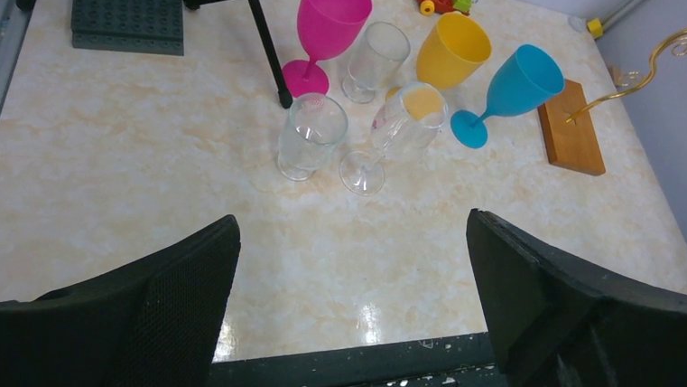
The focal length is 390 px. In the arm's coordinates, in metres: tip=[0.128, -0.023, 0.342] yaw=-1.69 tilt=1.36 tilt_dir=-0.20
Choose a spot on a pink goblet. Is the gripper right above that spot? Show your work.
Pink goblet: pixel (337, 3)
Where the gripper would land: (250, 319)
Gap right in the picture ≈ 0.043 m
Gap up in the picture ≈ 0.355 m
Picture right, in the arm's axes = (cos(yaw), sin(yaw)) = (cos(-1.69), sin(-1.69)) = (-0.119, -0.993)
Picture up, in the arm's axes = (-sin(yaw), cos(yaw)) = (0.993, -0.119)
Move = gap right × picture right + gap up × picture up = 0.043 × (-0.119, -0.993) + 0.355 × (0.993, -0.119) = (0.347, -0.085) m
New position = tip + move = (0.128, -0.023) + (0.347, -0.085) = (0.475, -0.108) m
Distance to move = √(0.347² + (-0.085)²) = 0.357 m
Lined up (within 0.02 m)? 0.357 ≥ 0.02, so no
